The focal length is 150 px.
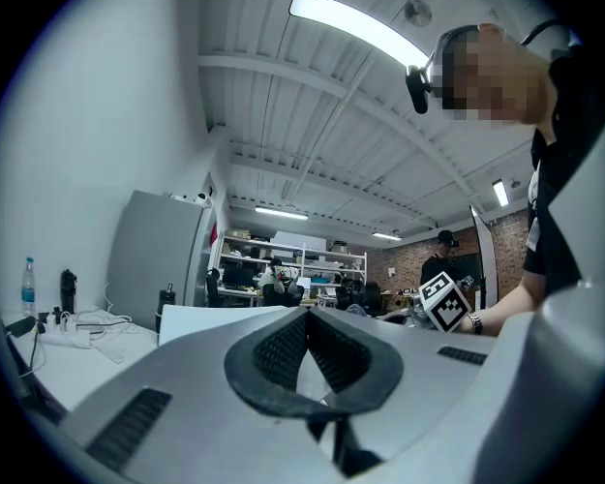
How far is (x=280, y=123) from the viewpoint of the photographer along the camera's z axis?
1.520 metres

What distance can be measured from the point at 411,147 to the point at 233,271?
12.325 ft

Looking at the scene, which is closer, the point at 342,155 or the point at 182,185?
the point at 182,185

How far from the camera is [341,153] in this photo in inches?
75.21

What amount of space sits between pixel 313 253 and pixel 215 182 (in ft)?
9.235

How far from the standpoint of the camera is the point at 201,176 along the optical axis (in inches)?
51.97

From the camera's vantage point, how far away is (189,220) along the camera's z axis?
723mm

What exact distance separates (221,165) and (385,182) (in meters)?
2.721

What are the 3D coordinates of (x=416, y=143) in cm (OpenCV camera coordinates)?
(134.9, -115.5, 124.8)

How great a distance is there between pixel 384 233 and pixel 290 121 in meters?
3.708

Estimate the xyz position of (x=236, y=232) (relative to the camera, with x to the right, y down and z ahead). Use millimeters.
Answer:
(-1502, -204, 3178)

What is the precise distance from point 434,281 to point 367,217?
4.032 m

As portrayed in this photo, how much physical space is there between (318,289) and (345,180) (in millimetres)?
2577

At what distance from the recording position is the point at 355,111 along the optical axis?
124.8 cm

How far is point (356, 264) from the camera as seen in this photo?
4.321 meters

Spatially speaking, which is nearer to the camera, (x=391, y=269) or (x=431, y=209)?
(x=431, y=209)

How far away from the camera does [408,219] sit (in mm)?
3560

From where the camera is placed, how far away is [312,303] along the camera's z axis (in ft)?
8.188

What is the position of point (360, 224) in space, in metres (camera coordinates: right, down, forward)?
(1.799, -0.551, 4.319)

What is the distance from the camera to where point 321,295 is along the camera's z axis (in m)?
3.315

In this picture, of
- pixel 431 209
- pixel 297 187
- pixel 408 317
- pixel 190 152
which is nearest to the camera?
pixel 408 317

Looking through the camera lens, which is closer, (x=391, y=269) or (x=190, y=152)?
(x=190, y=152)

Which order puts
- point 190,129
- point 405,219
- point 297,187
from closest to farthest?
point 190,129, point 297,187, point 405,219
